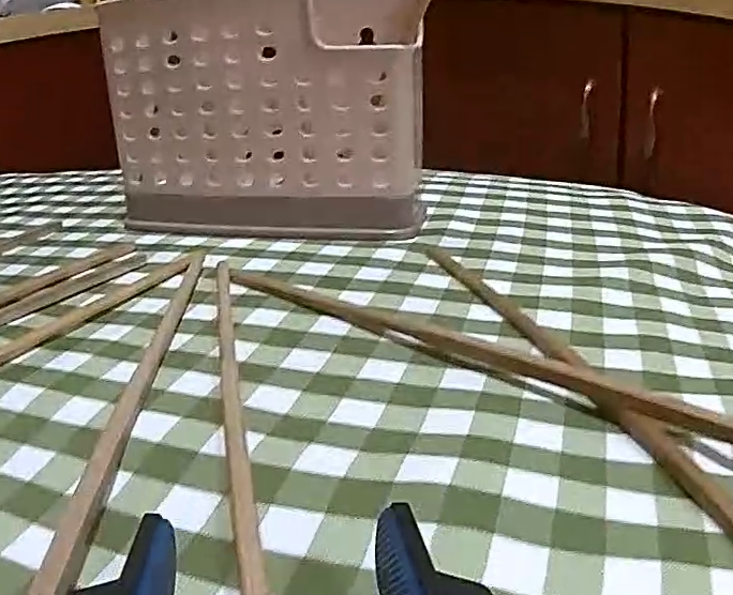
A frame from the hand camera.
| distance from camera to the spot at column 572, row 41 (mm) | 636 |
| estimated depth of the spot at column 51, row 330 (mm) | 252 |
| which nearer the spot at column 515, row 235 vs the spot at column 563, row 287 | spot at column 563, row 287 |
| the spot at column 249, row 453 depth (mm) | 183 |
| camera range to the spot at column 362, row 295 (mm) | 291 |
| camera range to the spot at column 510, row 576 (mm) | 140 |
